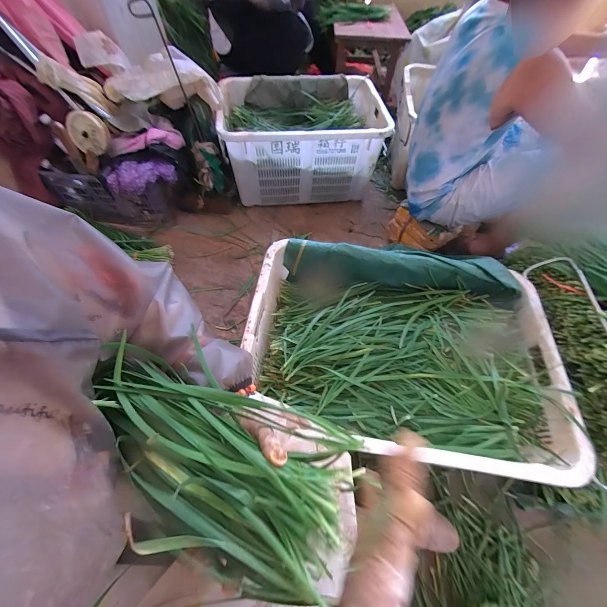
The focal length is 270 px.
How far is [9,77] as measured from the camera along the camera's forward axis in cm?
80.3

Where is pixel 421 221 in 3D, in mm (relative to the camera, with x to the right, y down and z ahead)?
(426, -297, 989)

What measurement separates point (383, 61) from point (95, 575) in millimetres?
2364

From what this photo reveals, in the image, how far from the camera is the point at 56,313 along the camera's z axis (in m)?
0.18

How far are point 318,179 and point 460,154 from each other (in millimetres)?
551

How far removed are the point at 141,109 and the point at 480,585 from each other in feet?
5.32

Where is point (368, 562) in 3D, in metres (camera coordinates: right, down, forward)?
(0.050, 0.199, 0.209)

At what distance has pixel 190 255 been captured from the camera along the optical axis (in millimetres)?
1094

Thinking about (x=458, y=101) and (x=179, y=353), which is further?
(x=458, y=101)

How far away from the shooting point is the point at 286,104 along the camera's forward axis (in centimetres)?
120.9

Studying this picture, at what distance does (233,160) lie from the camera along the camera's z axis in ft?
3.42

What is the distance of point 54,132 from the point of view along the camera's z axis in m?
0.86

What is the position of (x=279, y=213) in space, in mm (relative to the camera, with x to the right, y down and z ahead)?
(-110, -404, 1234)

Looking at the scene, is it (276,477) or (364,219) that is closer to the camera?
(276,477)

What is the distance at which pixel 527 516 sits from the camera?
73.0 centimetres

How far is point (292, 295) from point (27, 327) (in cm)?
64.2

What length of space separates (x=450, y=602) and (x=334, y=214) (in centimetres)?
130.0

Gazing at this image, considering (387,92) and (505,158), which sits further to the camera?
(387,92)

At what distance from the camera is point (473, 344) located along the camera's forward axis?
2.120 ft

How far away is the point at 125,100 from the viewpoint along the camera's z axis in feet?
3.00

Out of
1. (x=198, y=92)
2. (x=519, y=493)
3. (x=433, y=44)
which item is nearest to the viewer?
(x=519, y=493)

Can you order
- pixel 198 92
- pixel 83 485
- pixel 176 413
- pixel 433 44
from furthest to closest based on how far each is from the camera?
pixel 433 44
pixel 198 92
pixel 176 413
pixel 83 485

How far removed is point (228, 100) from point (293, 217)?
1.734 ft
